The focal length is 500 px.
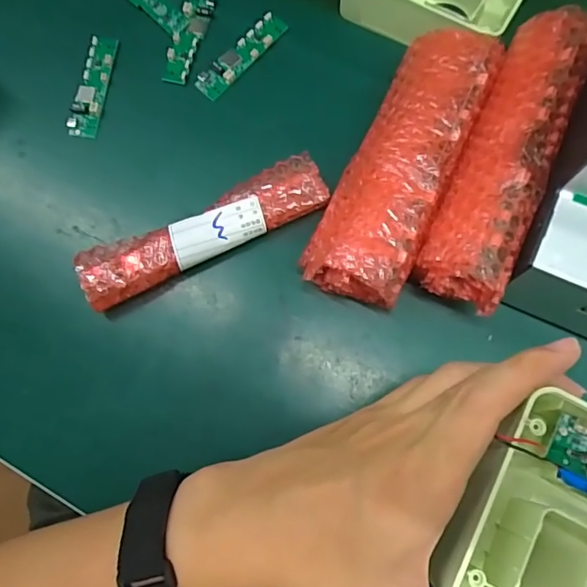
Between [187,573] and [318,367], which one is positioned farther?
[318,367]

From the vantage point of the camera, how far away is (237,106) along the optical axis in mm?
429

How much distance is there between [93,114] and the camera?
41.7 cm

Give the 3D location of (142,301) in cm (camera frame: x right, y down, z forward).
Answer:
(-11.6, 0.6, 38.6)

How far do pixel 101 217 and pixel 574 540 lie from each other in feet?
1.24

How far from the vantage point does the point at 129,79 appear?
1.393 feet

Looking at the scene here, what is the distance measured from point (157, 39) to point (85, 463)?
0.35m

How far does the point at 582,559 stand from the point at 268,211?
0.28 metres

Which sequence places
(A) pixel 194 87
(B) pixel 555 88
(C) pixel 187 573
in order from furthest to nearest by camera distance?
(A) pixel 194 87 > (B) pixel 555 88 > (C) pixel 187 573

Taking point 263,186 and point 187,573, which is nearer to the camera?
point 187,573

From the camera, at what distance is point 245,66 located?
423mm

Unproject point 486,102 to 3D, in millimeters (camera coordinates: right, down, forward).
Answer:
(136, -135, 356)

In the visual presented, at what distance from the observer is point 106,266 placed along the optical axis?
1.212ft

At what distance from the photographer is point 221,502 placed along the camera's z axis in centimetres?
22.8

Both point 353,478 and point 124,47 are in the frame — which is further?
point 124,47

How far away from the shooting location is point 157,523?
229 mm

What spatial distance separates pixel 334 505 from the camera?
0.667 feet

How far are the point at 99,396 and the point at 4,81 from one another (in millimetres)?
280

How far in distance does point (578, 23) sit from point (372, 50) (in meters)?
0.16

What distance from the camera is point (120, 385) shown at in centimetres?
39.8

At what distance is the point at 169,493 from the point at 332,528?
8.4cm

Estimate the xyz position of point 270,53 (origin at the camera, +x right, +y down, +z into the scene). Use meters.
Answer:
(-0.020, -0.204, 0.428)

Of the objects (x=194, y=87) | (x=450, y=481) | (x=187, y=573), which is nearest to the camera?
(x=450, y=481)
